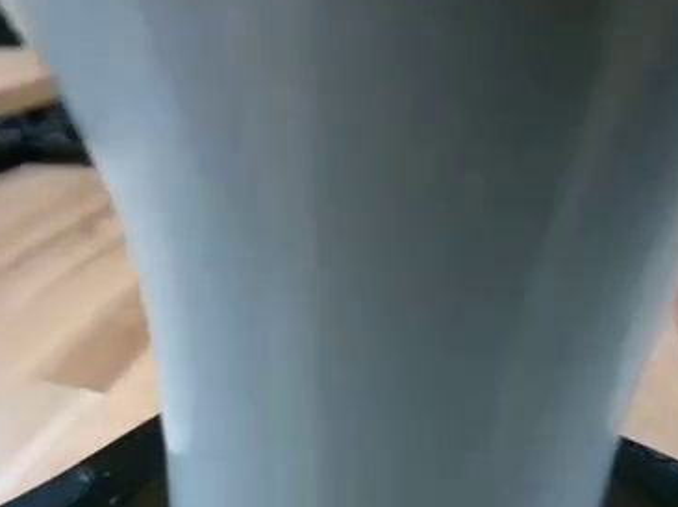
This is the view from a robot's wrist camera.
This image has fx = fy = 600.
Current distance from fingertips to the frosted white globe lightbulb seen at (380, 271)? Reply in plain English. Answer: Straight-line range from the fingertips to the frosted white globe lightbulb seen at (380, 271): 60 millimetres.
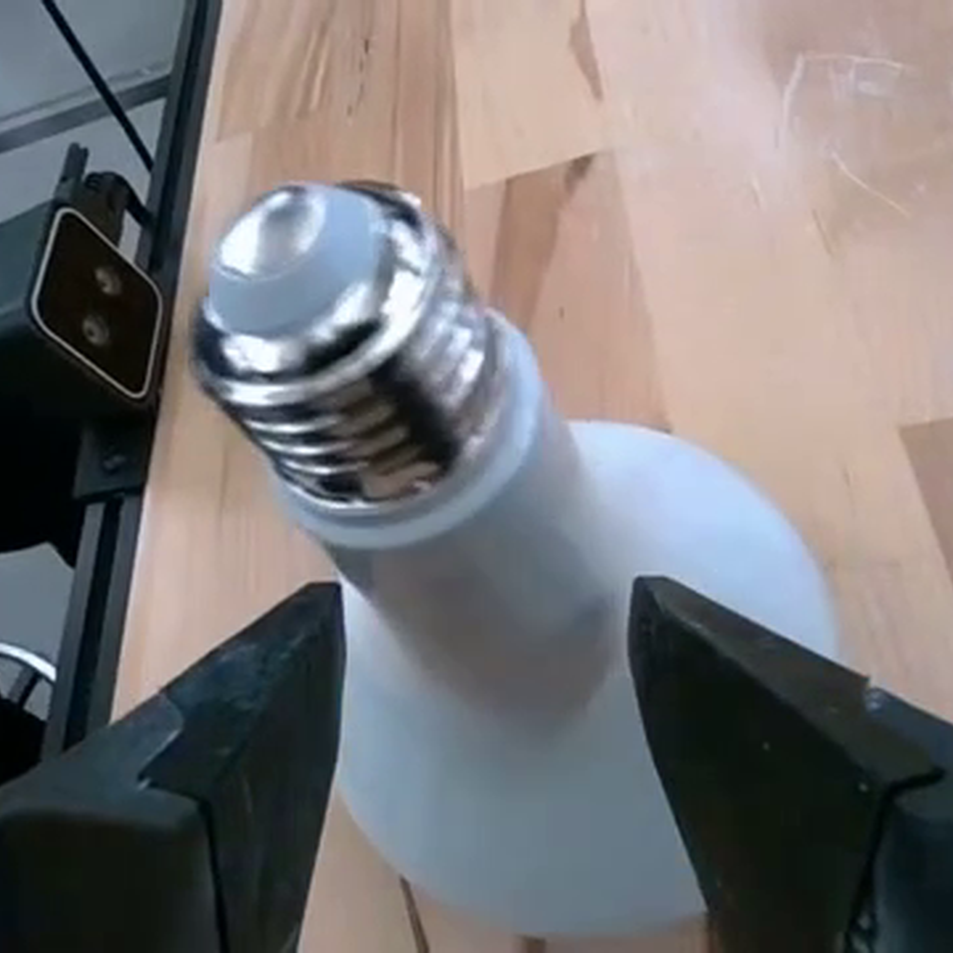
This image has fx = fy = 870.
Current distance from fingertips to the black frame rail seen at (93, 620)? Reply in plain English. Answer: Straight-line range from the fingertips to the black frame rail seen at (93, 620): 152 millimetres.
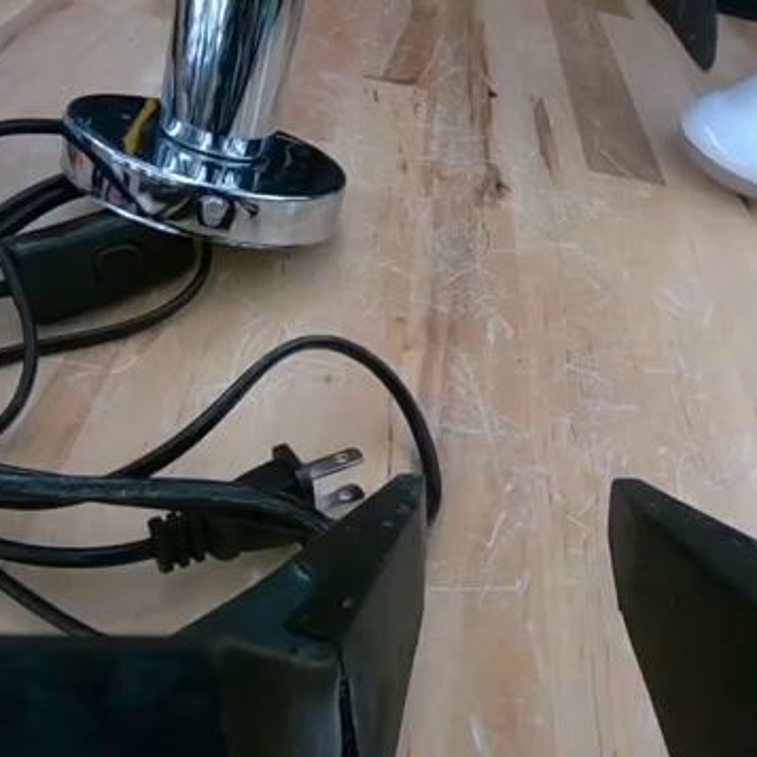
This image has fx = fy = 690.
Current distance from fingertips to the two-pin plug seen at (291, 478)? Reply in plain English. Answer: Straight-line range from the fingertips to the two-pin plug seen at (291, 478): 69 millimetres.
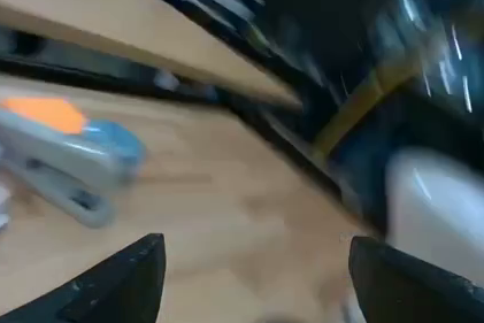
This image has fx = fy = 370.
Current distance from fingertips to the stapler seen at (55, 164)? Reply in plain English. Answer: Straight-line range from the fingertips to the stapler seen at (55, 164): 228 millimetres.
